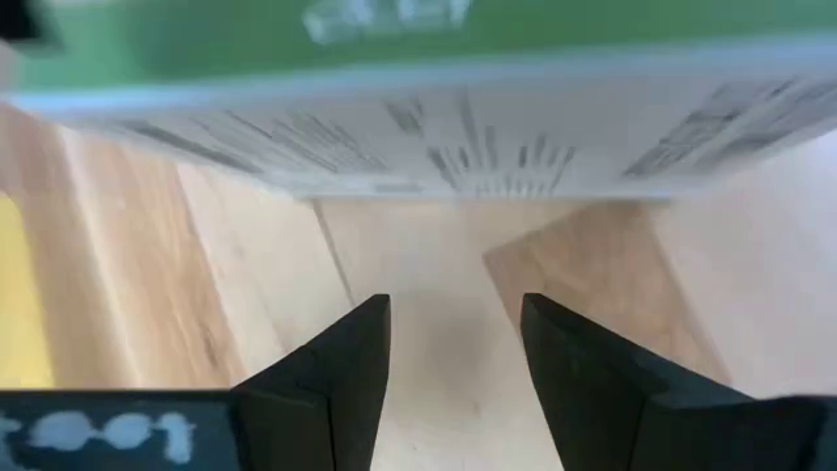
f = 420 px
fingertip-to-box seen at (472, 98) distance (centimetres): 7
